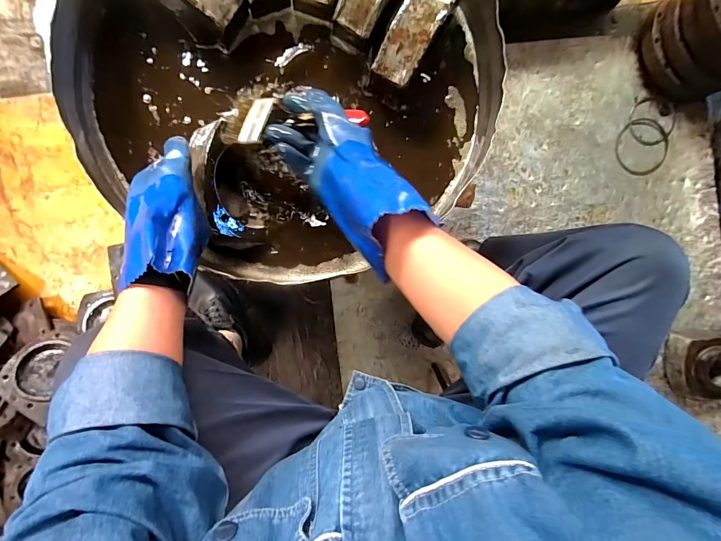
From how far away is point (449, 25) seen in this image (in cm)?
56.5

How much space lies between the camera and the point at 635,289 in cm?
40.1

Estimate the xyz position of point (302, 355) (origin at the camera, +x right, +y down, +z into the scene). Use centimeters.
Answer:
(-14.4, 21.1, 86.9)

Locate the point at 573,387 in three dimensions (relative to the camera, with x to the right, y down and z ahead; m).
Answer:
(0.141, 0.078, 0.237)

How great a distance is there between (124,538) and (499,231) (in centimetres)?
89.5

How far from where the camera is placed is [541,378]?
25.9 cm

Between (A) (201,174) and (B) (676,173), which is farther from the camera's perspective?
(B) (676,173)

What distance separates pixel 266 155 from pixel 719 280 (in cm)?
113.8

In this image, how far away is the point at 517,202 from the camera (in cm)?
92.1

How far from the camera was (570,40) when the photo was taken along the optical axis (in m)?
0.917

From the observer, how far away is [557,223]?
3.047 feet

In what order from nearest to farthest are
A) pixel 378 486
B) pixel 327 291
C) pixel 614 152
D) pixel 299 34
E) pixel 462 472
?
1. pixel 462 472
2. pixel 378 486
3. pixel 299 34
4. pixel 327 291
5. pixel 614 152

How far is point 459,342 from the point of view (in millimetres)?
313

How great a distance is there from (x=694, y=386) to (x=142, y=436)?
46.50 inches

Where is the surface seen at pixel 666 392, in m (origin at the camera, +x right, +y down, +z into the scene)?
(0.786, 0.315, 0.929)

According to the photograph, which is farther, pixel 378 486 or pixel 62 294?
pixel 62 294

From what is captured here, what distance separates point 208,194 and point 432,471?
42.1cm

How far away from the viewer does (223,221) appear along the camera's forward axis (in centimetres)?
49.0

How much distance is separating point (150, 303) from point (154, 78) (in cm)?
38.4

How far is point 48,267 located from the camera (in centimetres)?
85.9

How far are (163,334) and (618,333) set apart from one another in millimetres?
493

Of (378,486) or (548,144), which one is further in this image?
(548,144)

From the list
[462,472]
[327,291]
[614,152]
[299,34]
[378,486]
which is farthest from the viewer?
[614,152]
